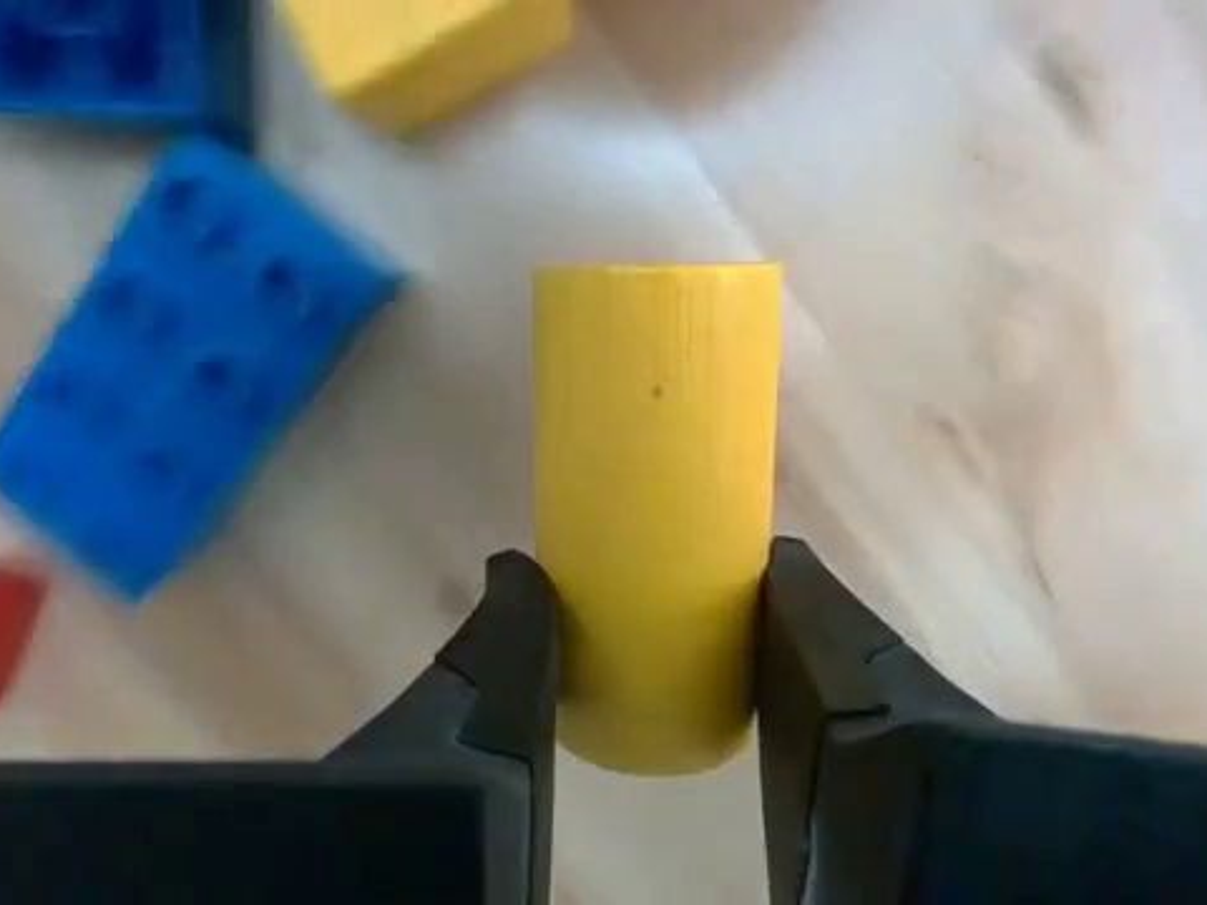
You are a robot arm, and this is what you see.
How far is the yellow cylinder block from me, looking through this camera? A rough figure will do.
91 mm

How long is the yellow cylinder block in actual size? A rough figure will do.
59 mm

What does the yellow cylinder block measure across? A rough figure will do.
29 mm

